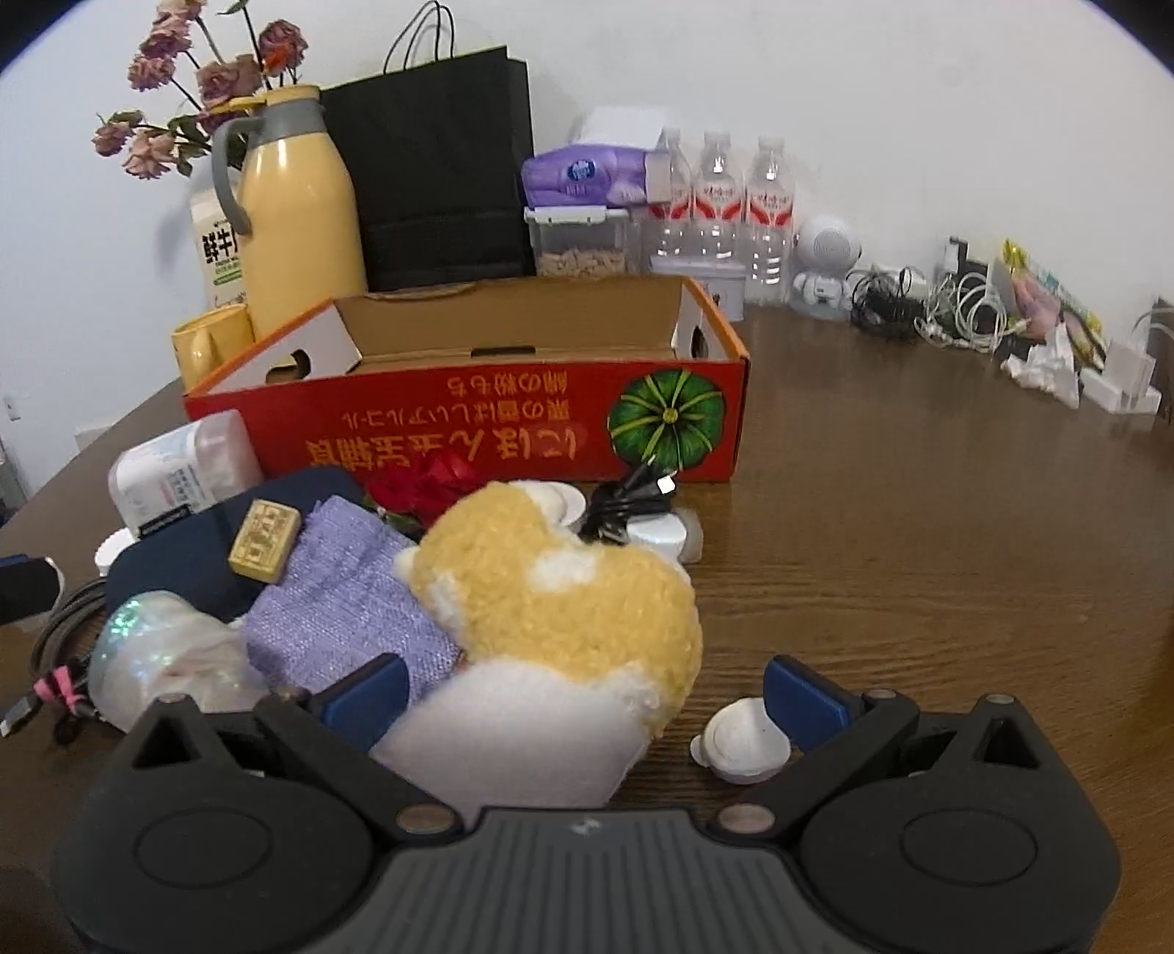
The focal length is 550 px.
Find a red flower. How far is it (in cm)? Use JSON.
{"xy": [422, 488], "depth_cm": 22.5}
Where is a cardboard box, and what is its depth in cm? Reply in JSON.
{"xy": [548, 379], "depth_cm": 25.4}
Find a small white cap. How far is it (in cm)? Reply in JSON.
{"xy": [739, 746], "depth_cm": 15.2}
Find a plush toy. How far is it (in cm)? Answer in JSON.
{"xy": [580, 641], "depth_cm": 13.7}
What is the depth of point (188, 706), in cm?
7.1
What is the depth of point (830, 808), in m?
0.06
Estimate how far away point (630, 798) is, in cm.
15.3
